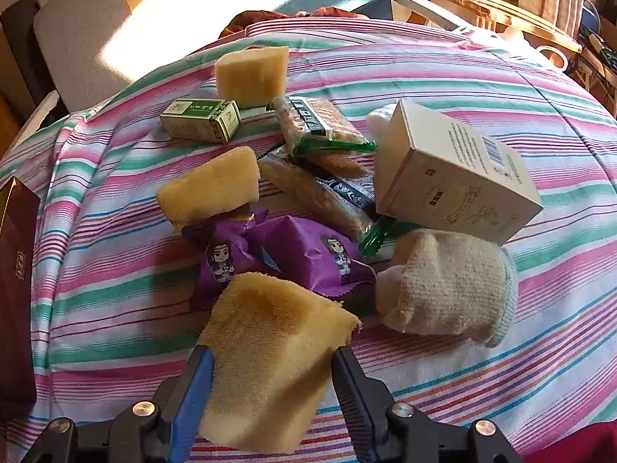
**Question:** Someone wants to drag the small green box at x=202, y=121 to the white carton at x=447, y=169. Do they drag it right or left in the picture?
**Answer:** right

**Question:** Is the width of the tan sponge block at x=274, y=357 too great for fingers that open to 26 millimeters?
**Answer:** Yep

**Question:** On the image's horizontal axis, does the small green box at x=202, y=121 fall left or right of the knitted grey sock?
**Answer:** left

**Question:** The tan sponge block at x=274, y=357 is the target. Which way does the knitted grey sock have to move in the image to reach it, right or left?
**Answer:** left

